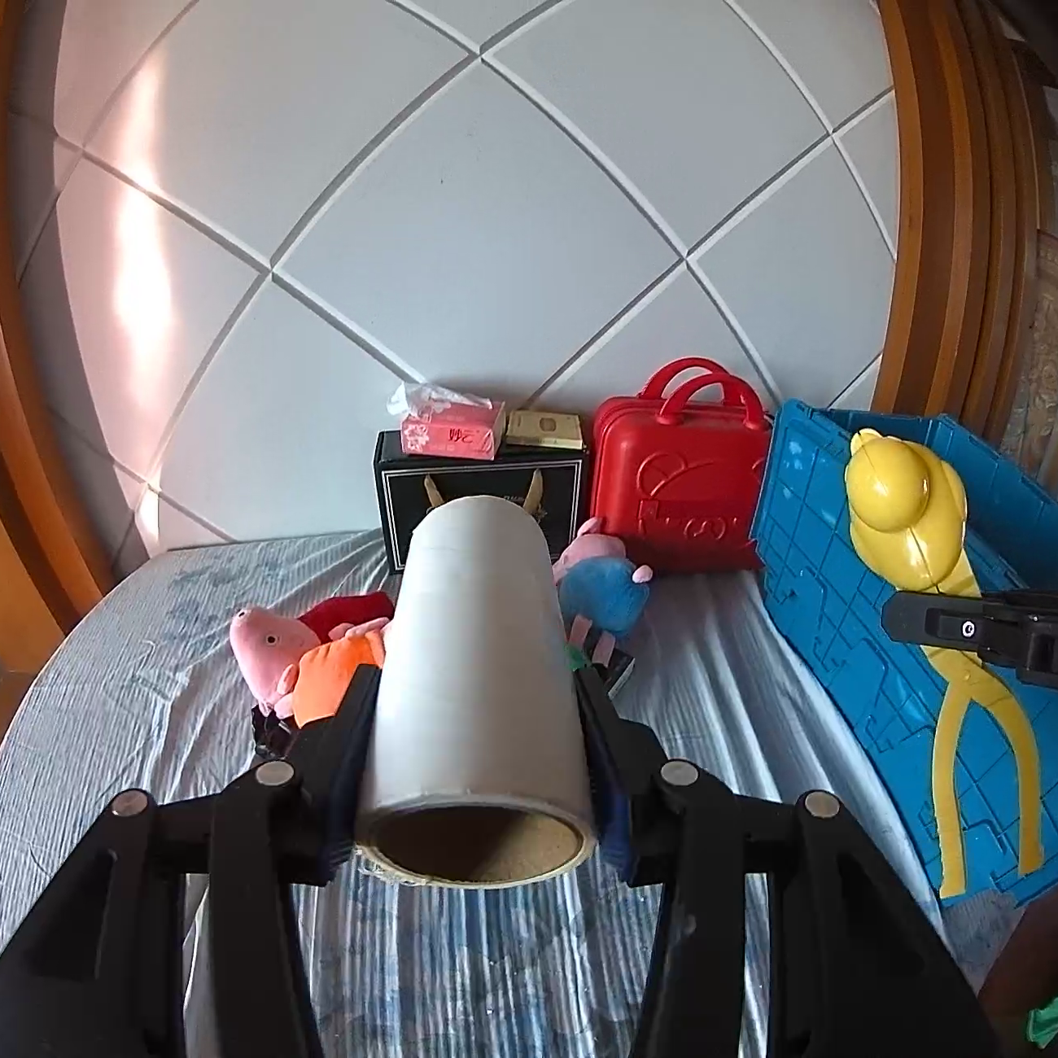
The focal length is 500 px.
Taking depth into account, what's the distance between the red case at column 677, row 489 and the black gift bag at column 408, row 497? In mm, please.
350 millimetres
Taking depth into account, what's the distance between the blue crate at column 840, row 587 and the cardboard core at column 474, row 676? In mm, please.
499 millimetres
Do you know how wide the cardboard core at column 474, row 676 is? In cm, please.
Around 4.0 centimetres, I'd say.
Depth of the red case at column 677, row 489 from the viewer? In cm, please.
Roughly 60.2 centimetres.
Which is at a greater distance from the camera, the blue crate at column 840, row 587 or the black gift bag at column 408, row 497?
The black gift bag, by depth.
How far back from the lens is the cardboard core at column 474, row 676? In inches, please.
Roughly 3.6 inches.
